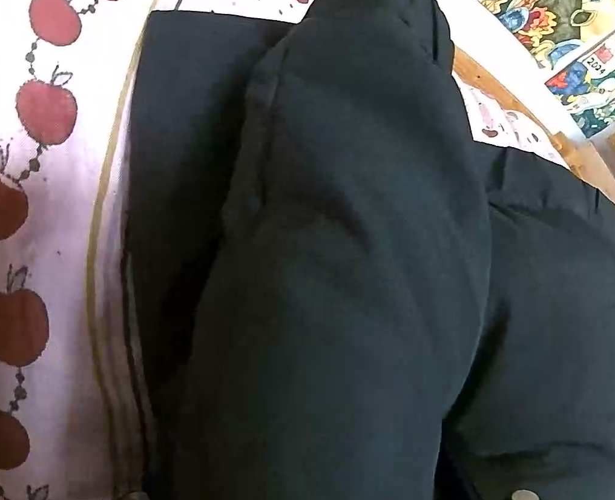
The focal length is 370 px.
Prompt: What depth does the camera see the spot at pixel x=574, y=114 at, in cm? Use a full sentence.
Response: Relative to the camera, the spot at pixel x=574, y=114 sits at a depth of 64.9 centimeters.

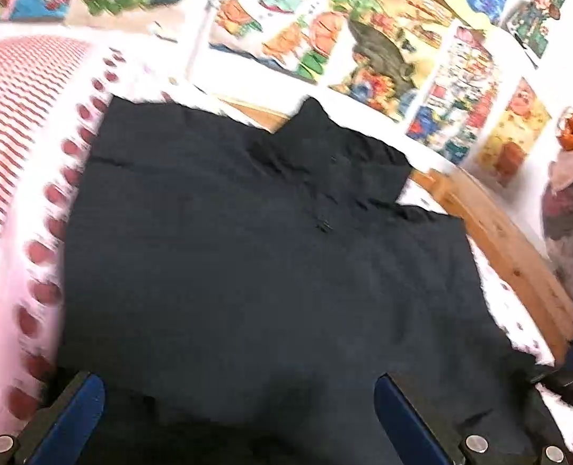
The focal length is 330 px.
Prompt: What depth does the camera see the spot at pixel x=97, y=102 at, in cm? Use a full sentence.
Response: Relative to the camera, the spot at pixel x=97, y=102 sits at a depth of 26.5 centimeters.

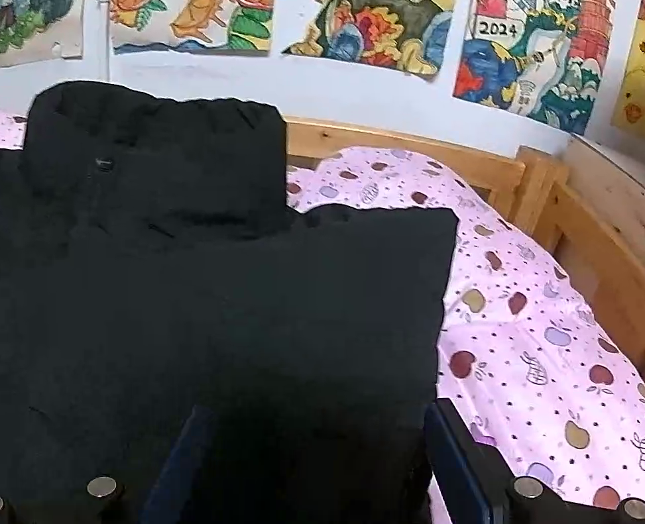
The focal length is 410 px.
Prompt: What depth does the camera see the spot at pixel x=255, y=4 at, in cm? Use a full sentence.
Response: Relative to the camera, the spot at pixel x=255, y=4 sits at a depth of 50.4 centimeters.

